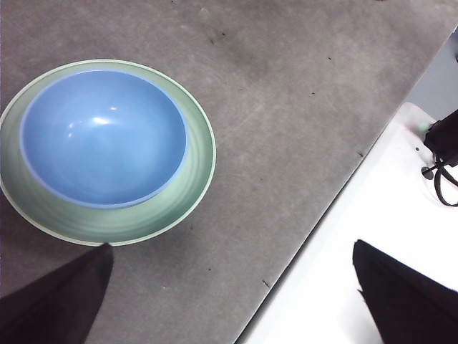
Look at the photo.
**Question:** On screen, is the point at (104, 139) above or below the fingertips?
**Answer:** Above.

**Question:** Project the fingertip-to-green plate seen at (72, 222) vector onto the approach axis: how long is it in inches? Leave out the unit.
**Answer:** 6.3

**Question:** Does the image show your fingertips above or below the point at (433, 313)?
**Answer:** Above.

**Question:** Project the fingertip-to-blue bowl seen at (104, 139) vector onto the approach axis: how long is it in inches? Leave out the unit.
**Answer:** 8.5

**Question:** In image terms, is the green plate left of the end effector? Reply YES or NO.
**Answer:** YES.

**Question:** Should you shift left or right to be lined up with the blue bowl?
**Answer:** left

